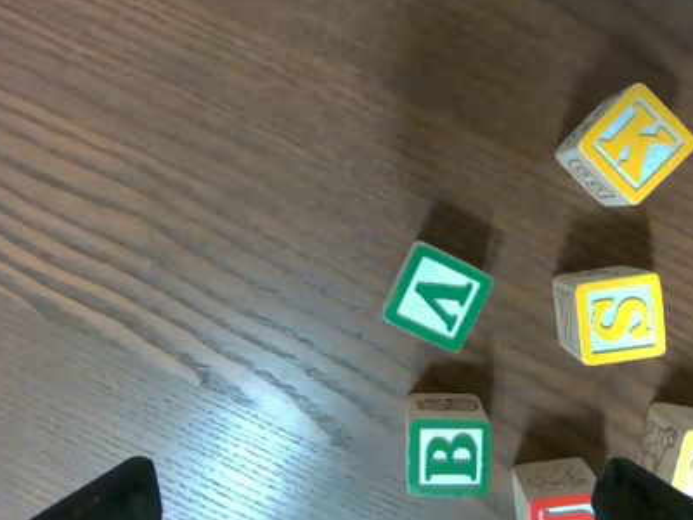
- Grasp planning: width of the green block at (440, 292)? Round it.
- 3 cm
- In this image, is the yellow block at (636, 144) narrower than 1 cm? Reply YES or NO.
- NO
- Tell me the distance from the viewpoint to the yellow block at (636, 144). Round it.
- 19 cm
